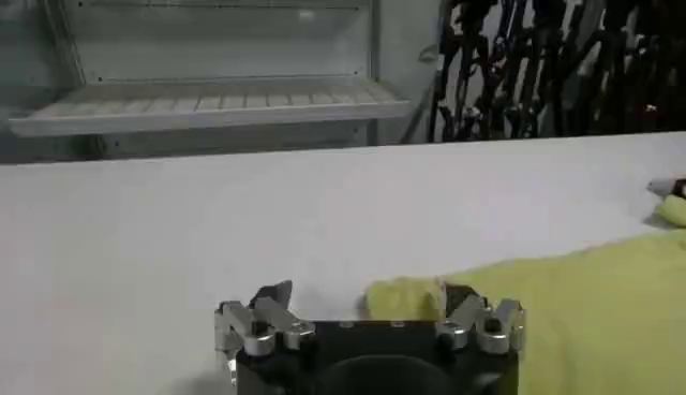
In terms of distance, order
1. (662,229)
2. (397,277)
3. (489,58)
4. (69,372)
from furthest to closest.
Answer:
(489,58)
(662,229)
(397,277)
(69,372)

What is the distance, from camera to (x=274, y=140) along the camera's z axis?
1.228 meters

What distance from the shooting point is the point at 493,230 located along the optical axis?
0.294 meters

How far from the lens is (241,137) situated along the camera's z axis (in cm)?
119.7

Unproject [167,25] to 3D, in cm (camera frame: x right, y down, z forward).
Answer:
(-51.4, -51.5, 102.3)

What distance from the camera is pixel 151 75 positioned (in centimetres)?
107.0

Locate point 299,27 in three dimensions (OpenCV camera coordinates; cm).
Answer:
(-14.0, -54.7, 110.6)

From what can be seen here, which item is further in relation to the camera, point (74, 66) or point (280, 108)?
point (74, 66)

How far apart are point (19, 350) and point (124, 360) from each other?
58 millimetres

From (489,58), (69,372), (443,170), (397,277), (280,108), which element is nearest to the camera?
(69,372)

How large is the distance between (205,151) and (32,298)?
3.408 feet

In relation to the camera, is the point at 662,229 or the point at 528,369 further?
the point at 662,229

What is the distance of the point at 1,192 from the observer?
1.099ft

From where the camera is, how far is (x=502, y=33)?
2.971 feet

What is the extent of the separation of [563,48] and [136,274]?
1.555m

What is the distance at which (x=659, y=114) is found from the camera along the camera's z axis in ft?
3.513

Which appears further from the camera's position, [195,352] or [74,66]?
[74,66]

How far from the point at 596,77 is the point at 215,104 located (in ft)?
4.044

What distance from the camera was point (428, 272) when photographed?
0.246 metres

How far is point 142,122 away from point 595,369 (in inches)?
34.69

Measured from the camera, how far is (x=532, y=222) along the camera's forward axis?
1.002 ft

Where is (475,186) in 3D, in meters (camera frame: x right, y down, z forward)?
(0.135, -0.016, 0.365)

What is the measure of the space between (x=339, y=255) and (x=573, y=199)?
0.248m
